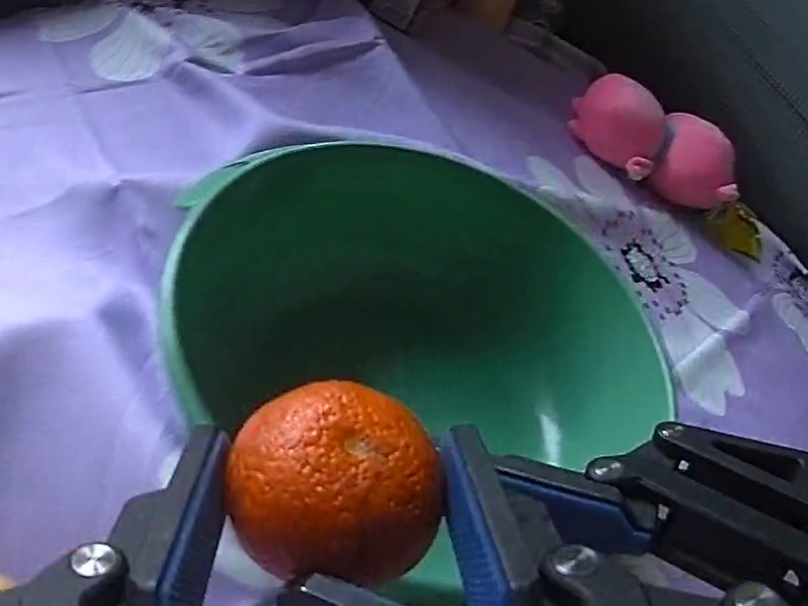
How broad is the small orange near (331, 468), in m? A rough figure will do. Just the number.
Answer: 0.04
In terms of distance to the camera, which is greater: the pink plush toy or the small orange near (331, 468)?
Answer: pink plush toy
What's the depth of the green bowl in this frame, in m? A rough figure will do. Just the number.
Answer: 0.31
